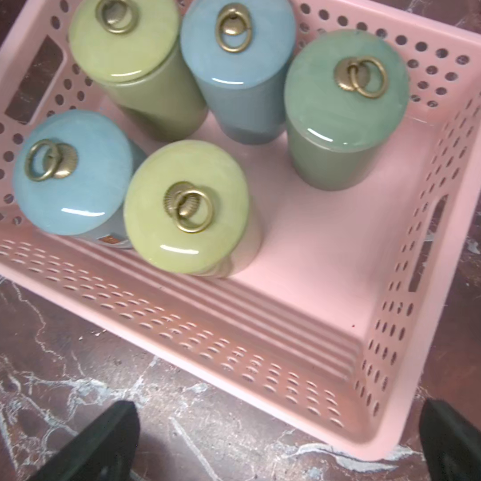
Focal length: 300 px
Measured along the approach axis, the fingertips are short of the blue tea canister at (238, 27) by 16.7 cm.
The planar move that aligns the end effector with the blue tea canister at (238, 27) is 2.7 cm left and 11.8 cm up.
Relative to the jaws, the side-to-side position of the yellow-green canister at (126, 21) is 10.2 cm left.
Relative to the jaws, the side-to-side position of the pink basket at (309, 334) is 2.6 cm right.
To aim directly at the yellow-green canister at (126, 21), the end effector must shift, in its own camera frame, up.
